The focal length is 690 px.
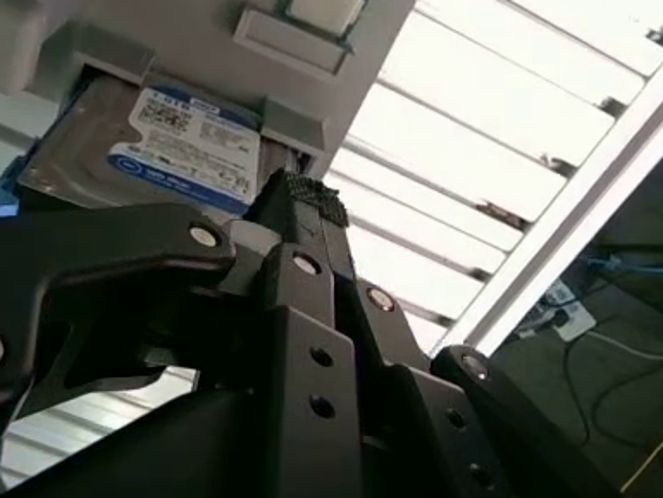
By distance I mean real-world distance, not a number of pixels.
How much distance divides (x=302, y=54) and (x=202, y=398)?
0.905 ft

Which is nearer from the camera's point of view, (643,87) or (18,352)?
(18,352)

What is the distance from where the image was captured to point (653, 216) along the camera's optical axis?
137.1 cm

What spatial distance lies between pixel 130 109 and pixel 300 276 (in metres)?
0.201

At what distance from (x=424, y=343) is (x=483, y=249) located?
0.254 feet

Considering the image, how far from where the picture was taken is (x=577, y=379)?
5.229 ft

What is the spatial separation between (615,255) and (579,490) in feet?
4.596

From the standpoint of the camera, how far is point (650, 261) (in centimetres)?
140.2

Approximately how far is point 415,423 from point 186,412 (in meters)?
0.031

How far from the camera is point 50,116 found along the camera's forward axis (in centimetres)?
36.0

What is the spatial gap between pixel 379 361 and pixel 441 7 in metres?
0.277

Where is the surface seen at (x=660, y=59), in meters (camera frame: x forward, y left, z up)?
(0.367, -0.166, 0.096)

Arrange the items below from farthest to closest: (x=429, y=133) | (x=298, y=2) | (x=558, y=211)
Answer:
(x=558, y=211)
(x=429, y=133)
(x=298, y=2)

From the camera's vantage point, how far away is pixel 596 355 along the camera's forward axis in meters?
1.556

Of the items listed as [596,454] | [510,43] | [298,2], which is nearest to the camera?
[298,2]

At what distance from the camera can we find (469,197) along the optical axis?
404mm

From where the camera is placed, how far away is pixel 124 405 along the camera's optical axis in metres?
0.477

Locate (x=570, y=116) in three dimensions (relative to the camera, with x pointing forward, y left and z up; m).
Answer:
(0.381, -0.127, 0.071)

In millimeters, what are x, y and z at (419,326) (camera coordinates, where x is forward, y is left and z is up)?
(451, -56, -50)

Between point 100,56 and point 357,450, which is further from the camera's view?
point 100,56

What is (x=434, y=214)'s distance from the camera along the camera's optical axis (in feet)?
1.340

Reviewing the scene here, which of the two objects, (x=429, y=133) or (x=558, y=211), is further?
(x=558, y=211)

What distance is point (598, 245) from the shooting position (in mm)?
1398
